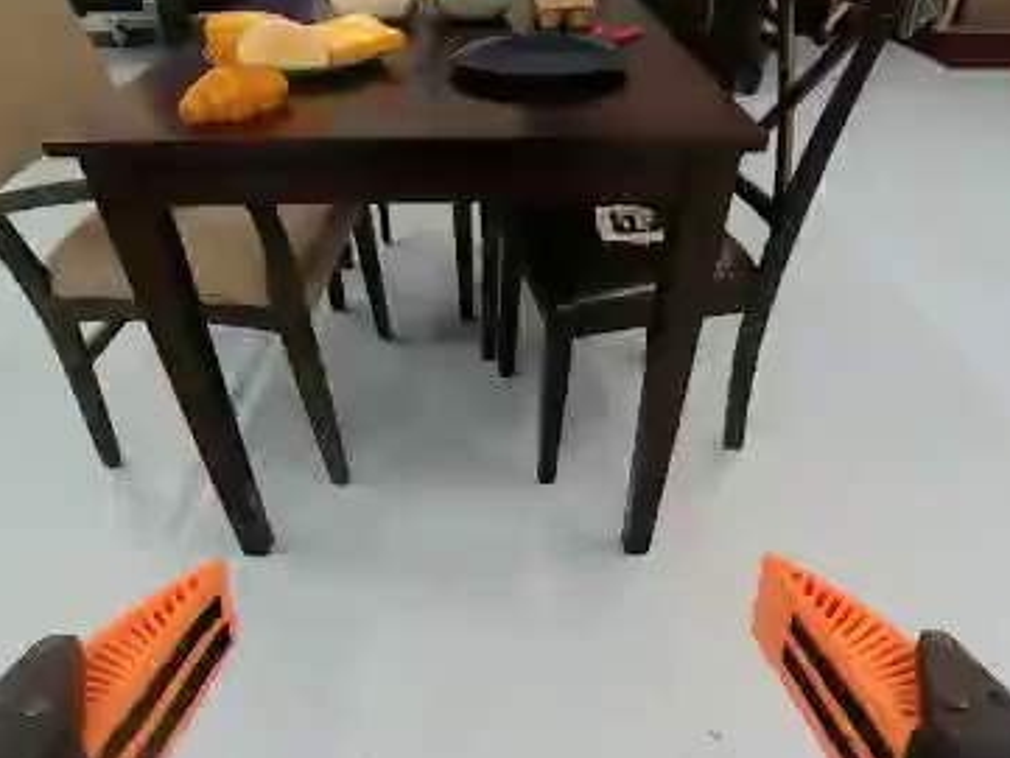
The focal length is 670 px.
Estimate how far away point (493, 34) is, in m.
1.103
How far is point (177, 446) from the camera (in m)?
1.403
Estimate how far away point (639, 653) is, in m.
1.030
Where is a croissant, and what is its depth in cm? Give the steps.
Location: (233, 93)
Edge pixels: (181, 98), (287, 89)
Size in pixels = √((287 − 181)² + (98 − 89)²) = 106 px
Actual size ≈ 12.3 cm
Distance = focal length × actual size / size in pixels = 670 × 12.3 / 106 = 77.7 cm
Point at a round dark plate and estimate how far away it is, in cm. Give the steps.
Location: (552, 65)
Edge pixels: (454, 67), (622, 67)
Size in pixels = 622 − 454 = 168 px
Actual size ≈ 22.1 cm
Distance = focal length × actual size / size in pixels = 670 × 22.1 / 168 = 88.1 cm
